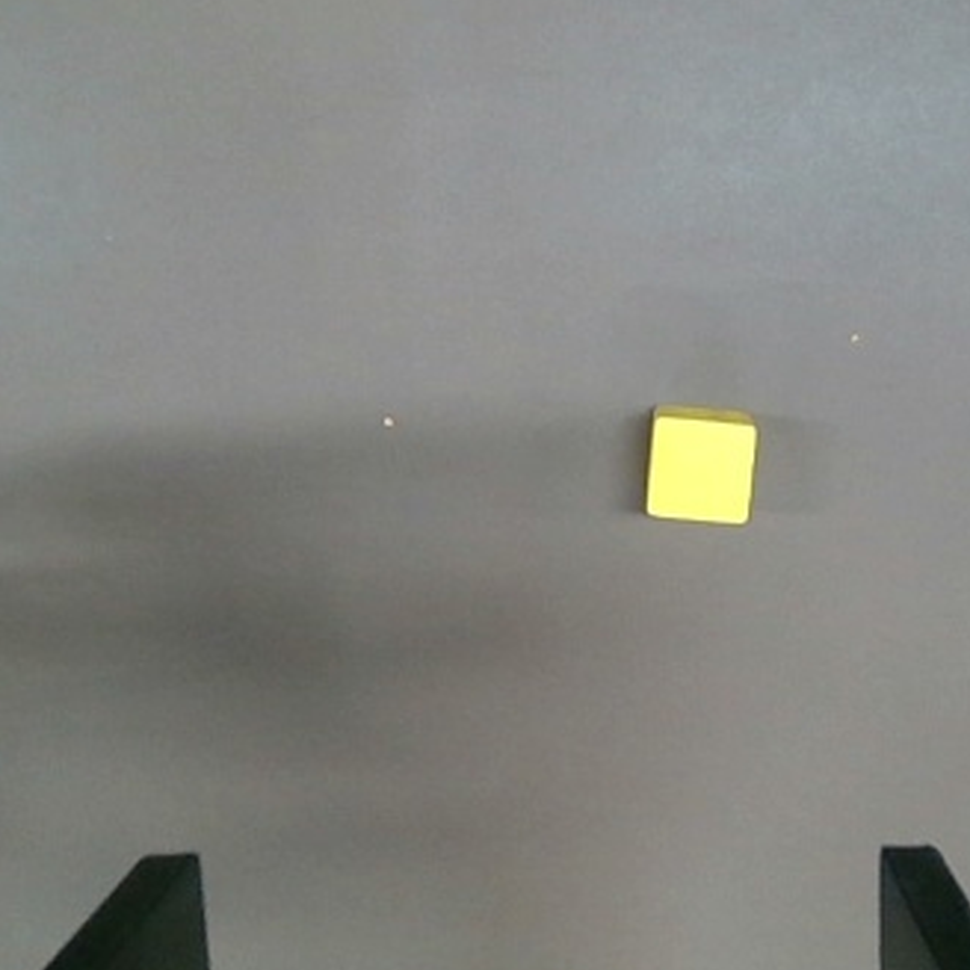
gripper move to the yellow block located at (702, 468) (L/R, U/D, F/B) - right by 2 inches, up by 0 inches, forward by 16 inches
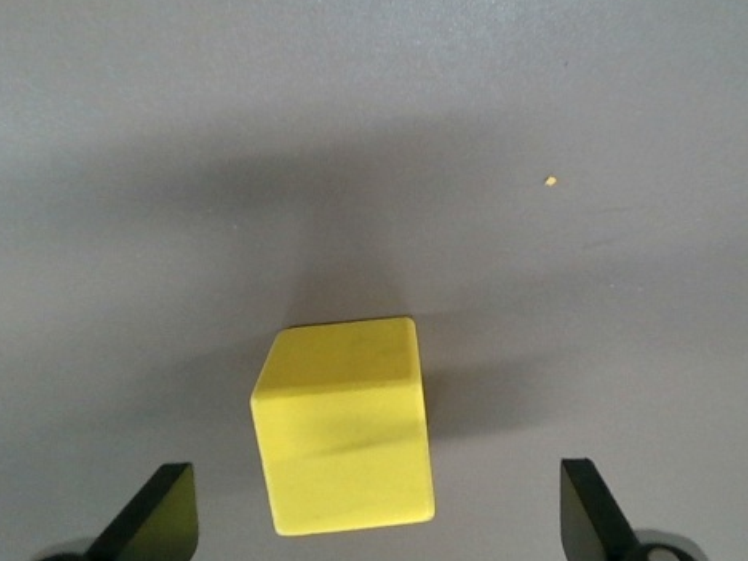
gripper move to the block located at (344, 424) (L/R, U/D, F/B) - left by 0 inches, up by 0 inches, forward by 1 inch
